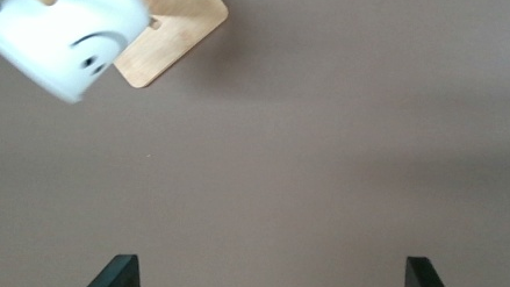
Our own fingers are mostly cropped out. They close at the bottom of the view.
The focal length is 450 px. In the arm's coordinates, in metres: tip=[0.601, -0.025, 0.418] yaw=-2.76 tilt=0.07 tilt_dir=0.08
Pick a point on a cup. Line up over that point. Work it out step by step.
Cup: pixel (63, 42)
Going straight down, the gripper lands at: (315, 136)
Offset right in the picture ≈ -0.156 m
Offset up in the picture ≈ 0.101 m
Picture right, in the arm's axes = (cos(yaw), sin(yaw)) = (cos(-2.76), sin(-2.76)) = (-0.928, -0.372)
Picture up, in the arm's axes = (-sin(yaw), cos(yaw)) = (0.372, -0.928)
Move = offset right × picture right + offset up × picture up = -0.156 × (-0.928, -0.372) + 0.101 × (0.372, -0.928) = (0.182, -0.036) m
Goal = tip + move = (0.601, -0.025) + (0.182, -0.036) = (0.783, -0.061) m
Length of the move = √(0.182² + (-0.036)²) = 0.186 m
Lined up before the move (within 0.02 m)? 0.186 ≥ 0.02, so no
